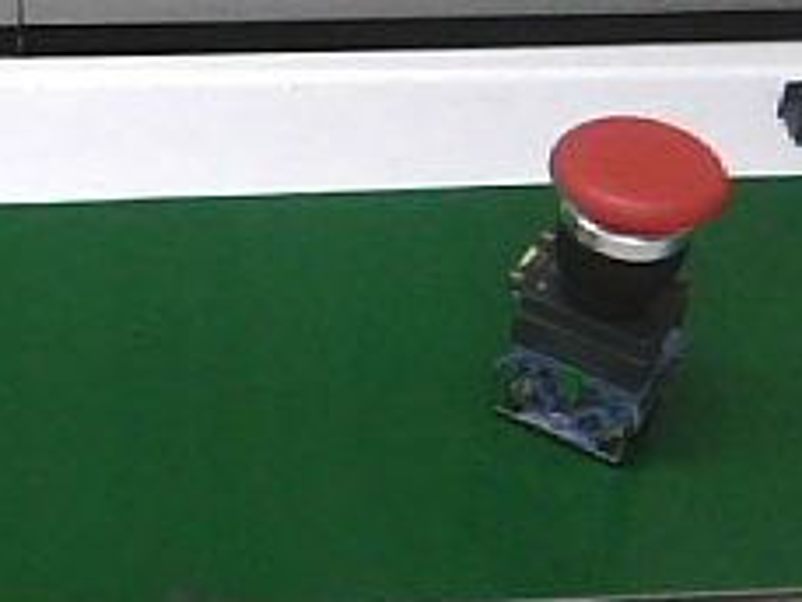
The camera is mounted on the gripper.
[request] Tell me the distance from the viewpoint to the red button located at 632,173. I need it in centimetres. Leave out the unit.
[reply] 37.9
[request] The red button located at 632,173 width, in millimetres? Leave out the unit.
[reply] 38
